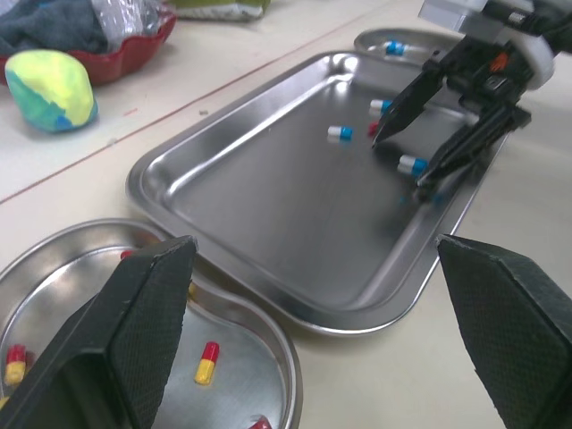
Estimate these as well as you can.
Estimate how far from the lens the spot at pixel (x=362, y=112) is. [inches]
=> 13.6
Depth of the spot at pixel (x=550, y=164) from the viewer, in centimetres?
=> 28.1
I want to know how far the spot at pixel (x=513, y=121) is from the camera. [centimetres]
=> 24.1
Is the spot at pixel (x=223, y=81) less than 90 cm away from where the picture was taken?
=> Yep.
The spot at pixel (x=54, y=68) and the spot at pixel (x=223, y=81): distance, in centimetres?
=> 16.2
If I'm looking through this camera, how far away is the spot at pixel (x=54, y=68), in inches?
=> 11.0
